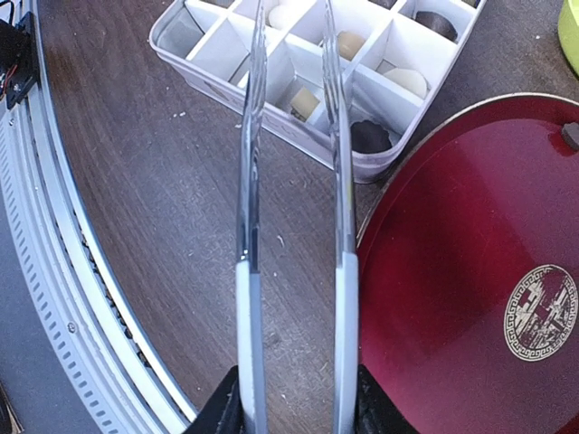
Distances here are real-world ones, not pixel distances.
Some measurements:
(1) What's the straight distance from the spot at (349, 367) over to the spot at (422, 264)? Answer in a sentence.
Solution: Measured in 3D, the distance from the spot at (349, 367) to the spot at (422, 264) is 12.7 cm.
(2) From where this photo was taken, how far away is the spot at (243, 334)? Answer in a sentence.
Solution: Seen from the camera, the spot at (243, 334) lies at a depth of 7.0 cm.
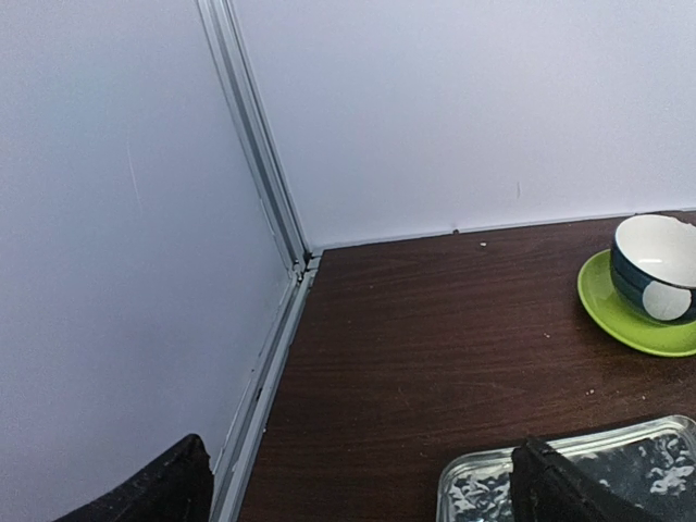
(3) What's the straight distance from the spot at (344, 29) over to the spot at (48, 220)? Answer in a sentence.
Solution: Measured in 3D, the distance from the spot at (344, 29) to the spot at (48, 220) is 35.8 cm.
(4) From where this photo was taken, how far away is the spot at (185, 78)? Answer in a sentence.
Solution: Seen from the camera, the spot at (185, 78) lies at a depth of 30.4 cm.
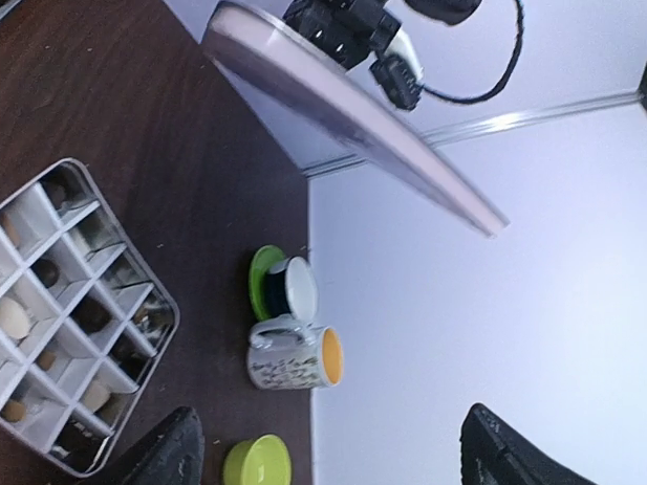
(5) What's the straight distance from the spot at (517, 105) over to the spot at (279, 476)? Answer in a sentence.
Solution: Measured in 3D, the distance from the spot at (517, 105) to the spot at (279, 476) is 89.8 cm.
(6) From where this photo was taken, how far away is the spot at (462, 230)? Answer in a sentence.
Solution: Seen from the camera, the spot at (462, 230) lies at a depth of 71.8 cm.
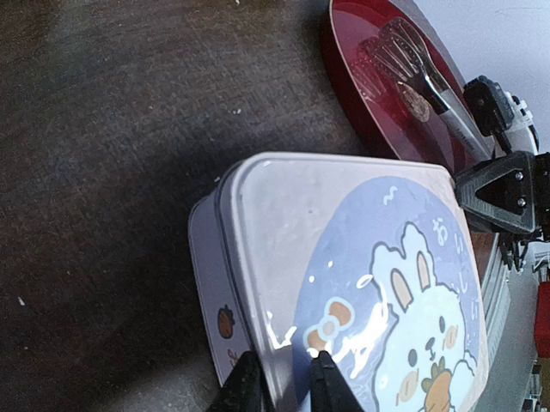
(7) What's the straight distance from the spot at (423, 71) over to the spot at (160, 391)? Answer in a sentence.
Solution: Measured in 3D, the distance from the spot at (423, 71) to the spot at (160, 391) is 34.6 cm.
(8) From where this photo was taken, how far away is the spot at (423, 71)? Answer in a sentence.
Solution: Seen from the camera, the spot at (423, 71) lies at a depth of 25.5 cm.
